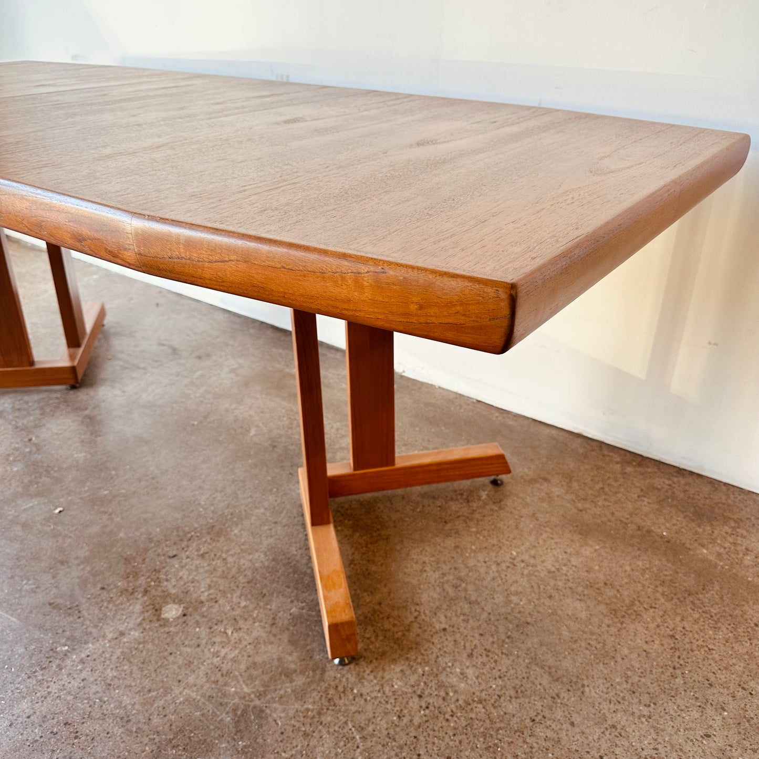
depth from camera for the vertical wooden post at (310,415)
(Unit: meters) A rough figure will do. Tell me briefly.
It's about 2.3 metres away.
depth from camera for pixel (703,32)
(Unit: meters) A rough figure will do. Tell me briefly.
It's about 2.4 metres away.
depth from camera for pixel (243,31)
(Unit: meters) A rough figure will do. Tell me briefly.
It's about 3.2 metres away.
